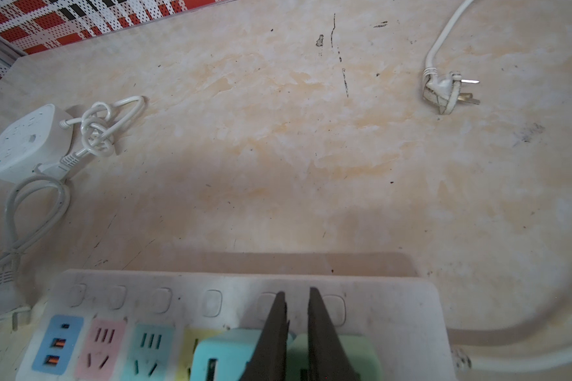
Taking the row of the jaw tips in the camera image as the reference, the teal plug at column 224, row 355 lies below it.
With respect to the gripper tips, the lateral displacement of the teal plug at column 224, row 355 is 3.2 centimetres to the left.
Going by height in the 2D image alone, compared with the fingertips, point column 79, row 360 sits lower.
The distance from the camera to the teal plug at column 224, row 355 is 9.9 centimetres.
